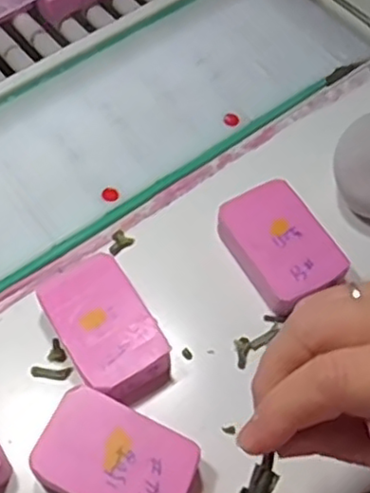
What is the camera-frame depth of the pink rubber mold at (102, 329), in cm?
34.3
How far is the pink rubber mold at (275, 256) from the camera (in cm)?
36.8
